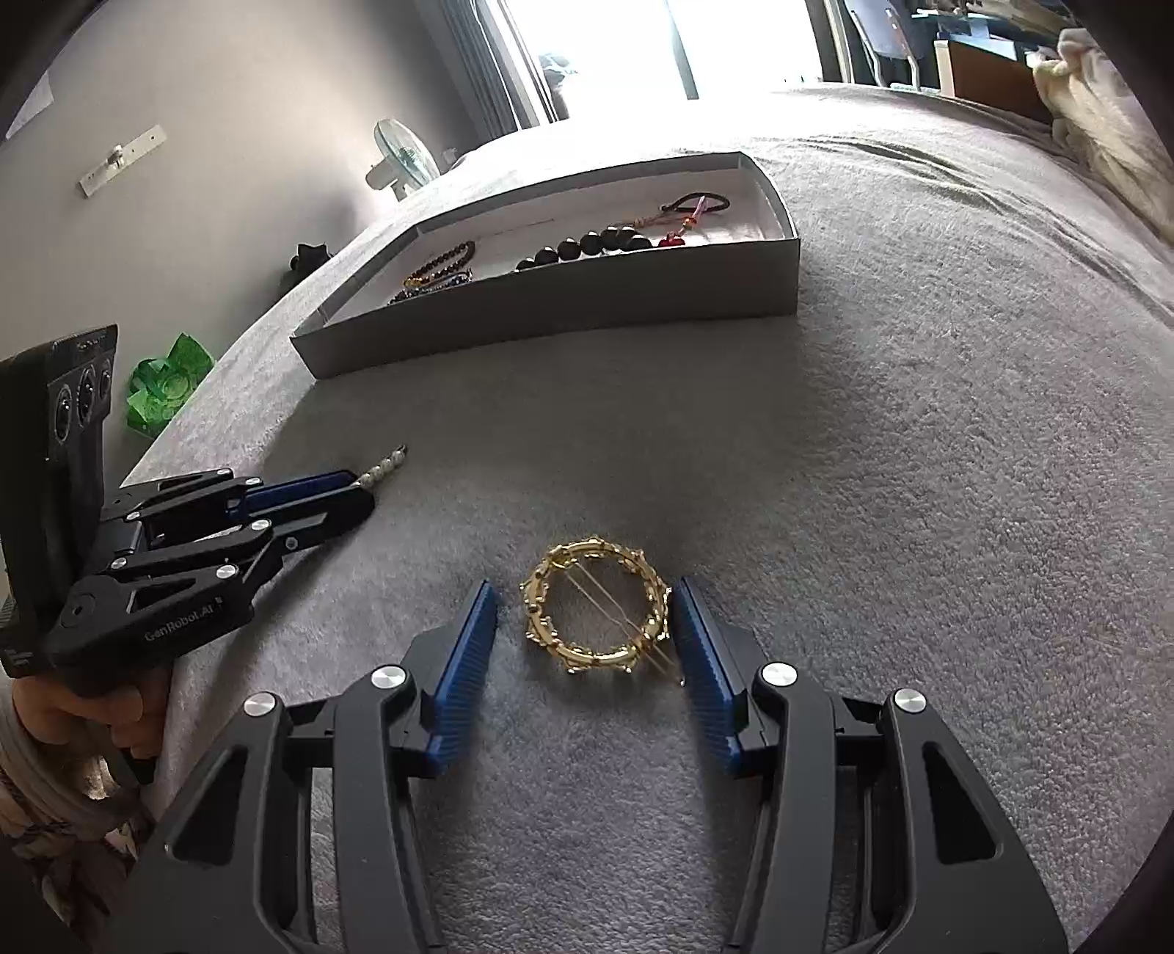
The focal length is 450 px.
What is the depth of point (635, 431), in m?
0.150
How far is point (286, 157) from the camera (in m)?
1.112
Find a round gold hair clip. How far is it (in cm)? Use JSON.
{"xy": [569, 558], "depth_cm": 12.1}
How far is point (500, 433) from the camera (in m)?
0.169
